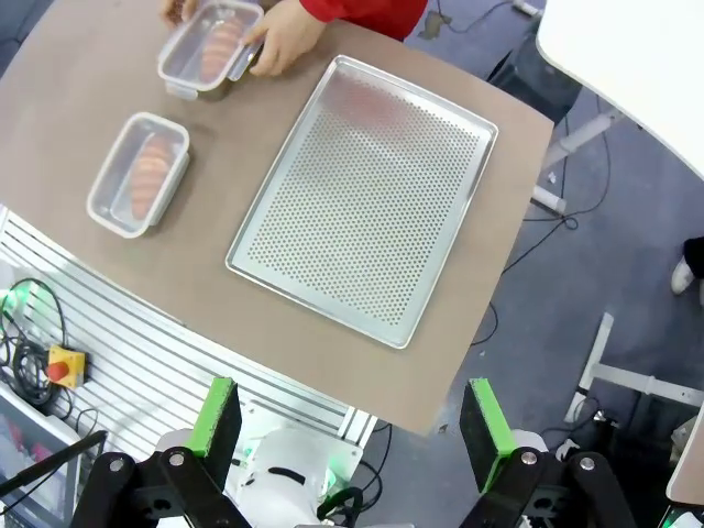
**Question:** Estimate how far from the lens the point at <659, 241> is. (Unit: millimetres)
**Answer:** 1581

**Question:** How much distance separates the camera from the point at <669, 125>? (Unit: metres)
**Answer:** 0.66

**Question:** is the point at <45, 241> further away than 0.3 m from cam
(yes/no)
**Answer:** Yes

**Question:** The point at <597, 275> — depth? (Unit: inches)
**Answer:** 61

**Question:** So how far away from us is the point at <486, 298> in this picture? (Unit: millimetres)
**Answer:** 614

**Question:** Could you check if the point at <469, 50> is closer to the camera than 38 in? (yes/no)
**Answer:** No

